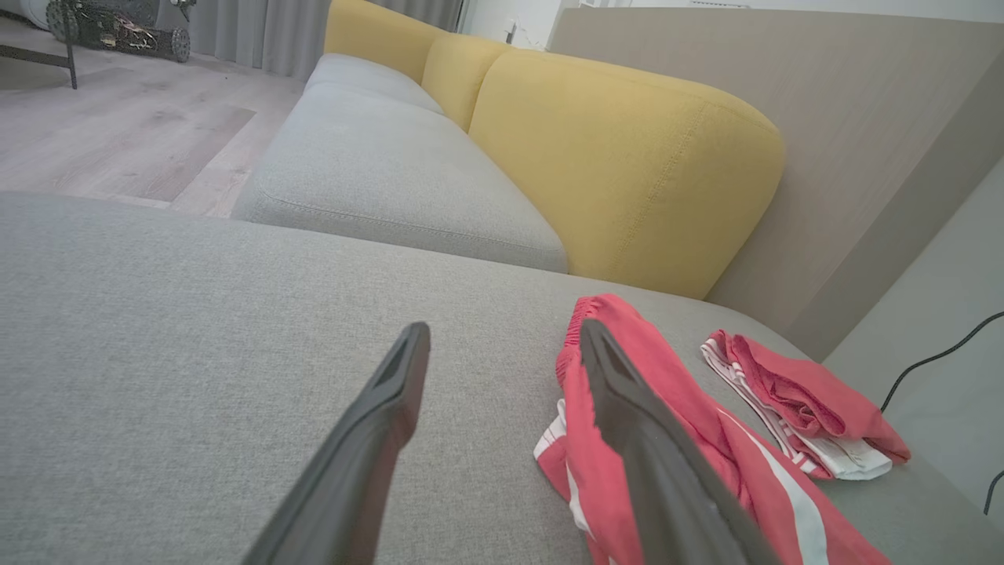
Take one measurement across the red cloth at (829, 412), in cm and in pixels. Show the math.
Physical size ≈ 23.2 cm
Edges: (718, 330), (898, 463)
Size in pixels = sqrt((898 - 718)^2 + (463 - 330)^2) = 224 px
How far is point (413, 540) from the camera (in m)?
0.183
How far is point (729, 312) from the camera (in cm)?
65.8
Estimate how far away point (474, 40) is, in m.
1.804
